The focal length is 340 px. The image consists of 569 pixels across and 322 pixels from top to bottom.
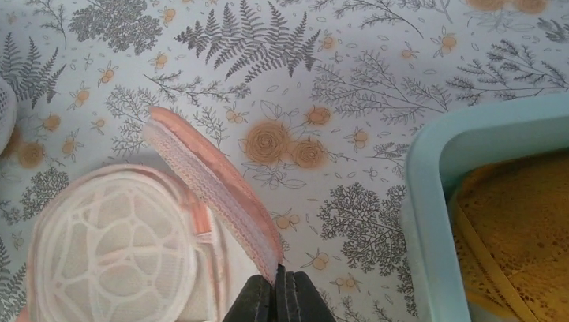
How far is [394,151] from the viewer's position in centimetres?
31.2

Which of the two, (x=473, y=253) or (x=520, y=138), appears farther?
(x=473, y=253)

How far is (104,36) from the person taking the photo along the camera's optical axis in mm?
383

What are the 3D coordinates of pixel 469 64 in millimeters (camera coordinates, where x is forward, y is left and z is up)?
(329, -176, 92)

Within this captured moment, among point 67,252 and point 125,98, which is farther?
point 125,98

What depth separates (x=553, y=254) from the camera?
0.576 feet

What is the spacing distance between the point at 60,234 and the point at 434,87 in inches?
14.93

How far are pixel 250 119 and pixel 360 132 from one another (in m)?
0.11

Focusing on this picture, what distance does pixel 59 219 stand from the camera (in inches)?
12.28

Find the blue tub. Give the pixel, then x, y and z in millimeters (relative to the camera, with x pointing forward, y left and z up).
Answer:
[430,218], at (152, -65, -26)

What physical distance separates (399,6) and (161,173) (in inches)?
11.48

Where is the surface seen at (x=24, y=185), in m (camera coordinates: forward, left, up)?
(0.339, 0.270, -0.026)

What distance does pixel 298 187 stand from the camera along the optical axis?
0.31m

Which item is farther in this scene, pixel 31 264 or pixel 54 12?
pixel 54 12

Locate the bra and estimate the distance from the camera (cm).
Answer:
(545, 241), 18.0 cm

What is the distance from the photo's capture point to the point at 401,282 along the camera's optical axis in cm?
27.9

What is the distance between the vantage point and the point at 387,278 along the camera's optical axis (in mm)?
281

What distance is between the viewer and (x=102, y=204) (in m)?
0.31

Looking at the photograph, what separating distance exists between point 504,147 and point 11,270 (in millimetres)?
423
